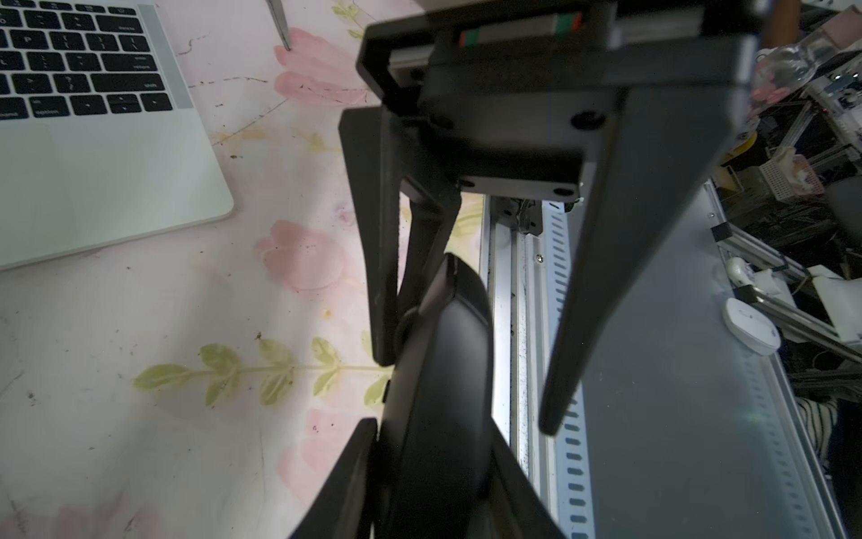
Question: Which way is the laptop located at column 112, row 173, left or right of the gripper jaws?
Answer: Left.

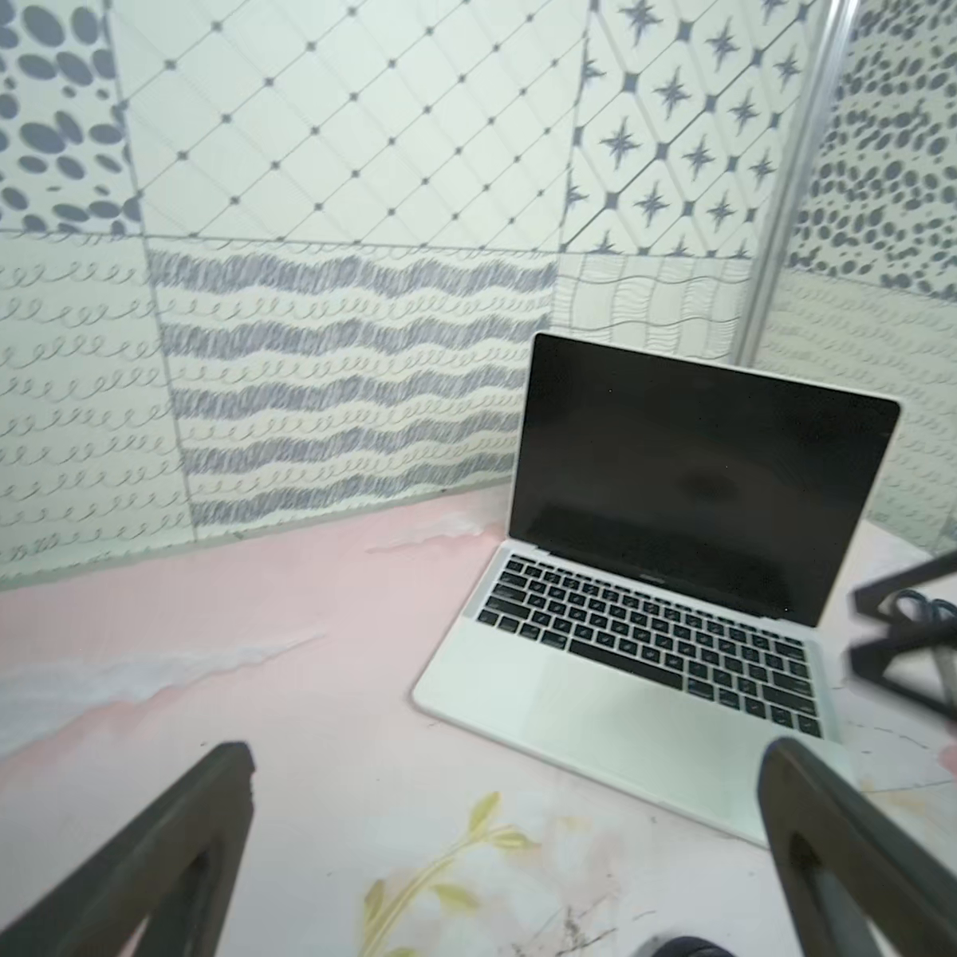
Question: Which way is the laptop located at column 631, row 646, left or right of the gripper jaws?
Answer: Right.

